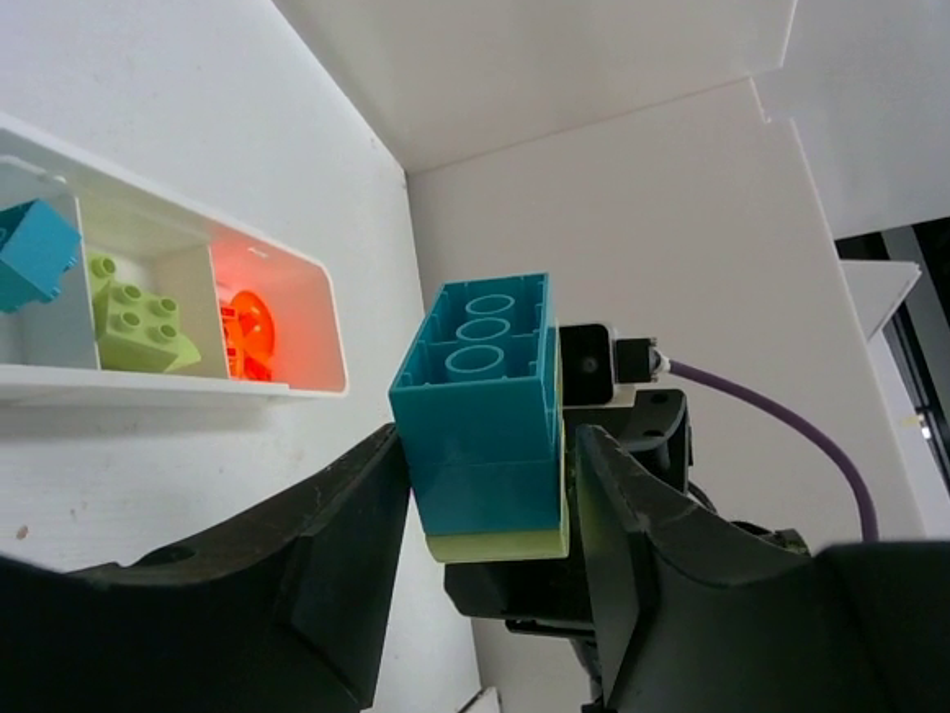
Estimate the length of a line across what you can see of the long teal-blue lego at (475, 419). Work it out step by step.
True span ≈ 6.6 cm
Edge pixels: (468, 281), (482, 531)
Apparent span = √((482 - 468)² + (531 - 281)²) = 250 px
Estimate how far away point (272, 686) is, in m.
0.068
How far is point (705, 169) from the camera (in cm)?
87.0
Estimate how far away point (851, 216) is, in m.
1.318
